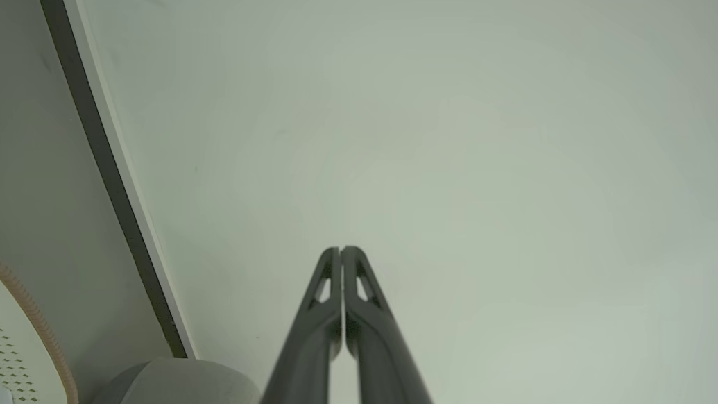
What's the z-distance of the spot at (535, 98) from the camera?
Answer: I'd estimate 61.0 cm.
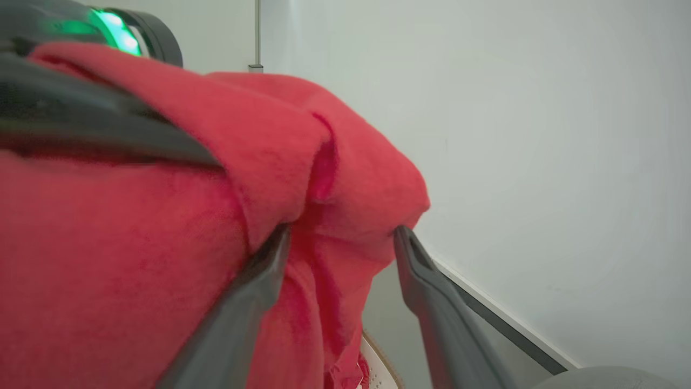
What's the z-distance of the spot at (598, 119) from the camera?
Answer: I'd estimate 40.3 cm.
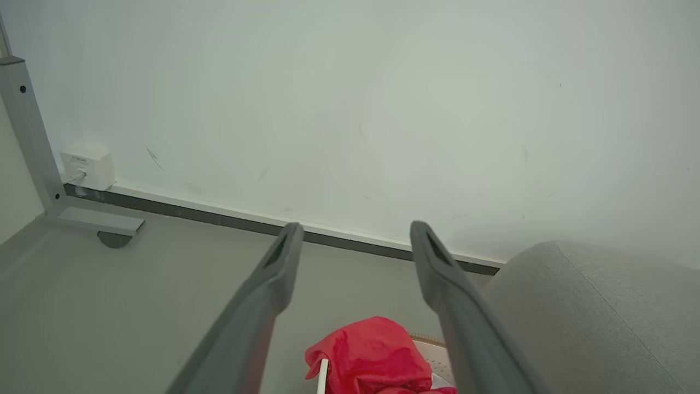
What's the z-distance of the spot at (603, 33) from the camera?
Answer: I'd estimate 52.8 cm.
